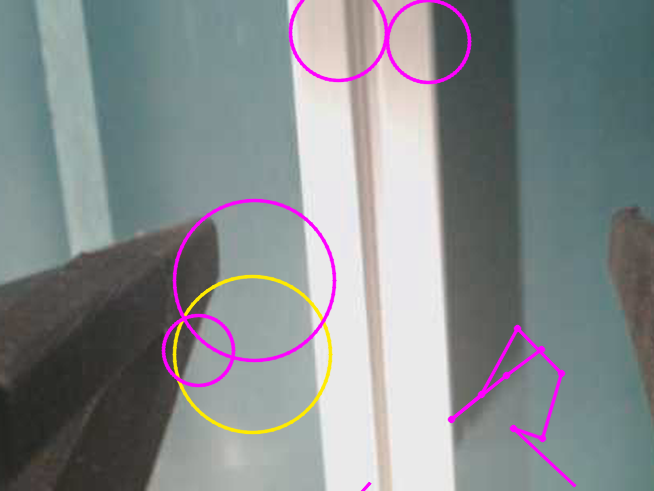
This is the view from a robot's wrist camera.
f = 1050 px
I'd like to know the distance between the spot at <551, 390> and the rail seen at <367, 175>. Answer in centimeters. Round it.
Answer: Around 10 centimeters, point to point.
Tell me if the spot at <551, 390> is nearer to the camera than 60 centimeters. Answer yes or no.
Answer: Yes.
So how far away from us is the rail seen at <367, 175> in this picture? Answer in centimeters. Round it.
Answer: Its depth is about 22 centimeters.
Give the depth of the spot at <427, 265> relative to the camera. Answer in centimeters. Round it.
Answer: I'd estimate 23 centimeters.
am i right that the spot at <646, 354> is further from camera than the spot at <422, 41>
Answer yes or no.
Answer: No.
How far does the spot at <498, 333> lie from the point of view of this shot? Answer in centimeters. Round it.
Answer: I'd say 28 centimeters.
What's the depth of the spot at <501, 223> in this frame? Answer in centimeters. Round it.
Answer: 28 centimeters, roughly.
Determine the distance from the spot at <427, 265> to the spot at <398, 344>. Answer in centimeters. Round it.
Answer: Approximately 2 centimeters.
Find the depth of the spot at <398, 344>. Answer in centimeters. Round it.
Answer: Roughly 23 centimeters.
